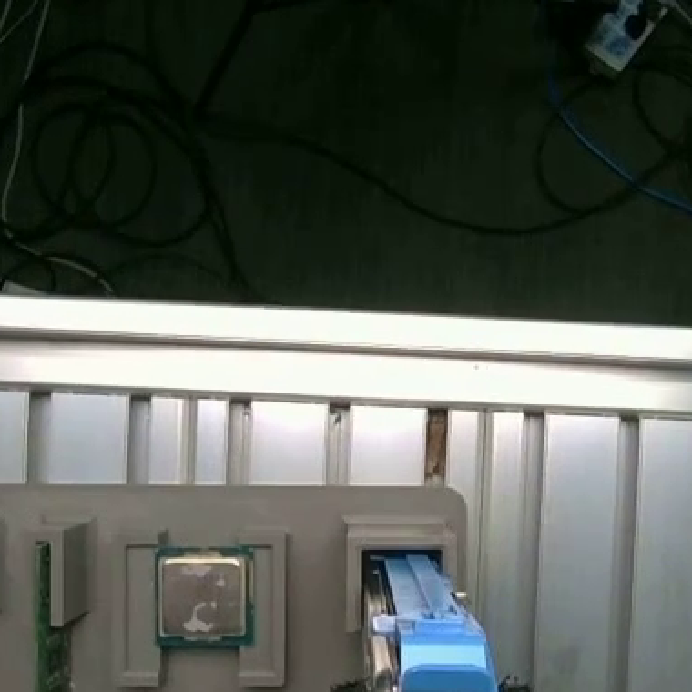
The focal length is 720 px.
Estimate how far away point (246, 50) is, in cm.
109.0
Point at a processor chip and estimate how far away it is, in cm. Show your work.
Location: (203, 583)
Opposite edges: (203, 550), (203, 645)
Apparent size = 645 − 550 = 95 px
Actual size ≈ 3.6 cm
Distance = focal length × actual size ÷ apparent size = 720 × 3.6 ÷ 95 = 27.3 cm
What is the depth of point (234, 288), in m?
1.096
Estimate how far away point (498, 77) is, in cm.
110.5
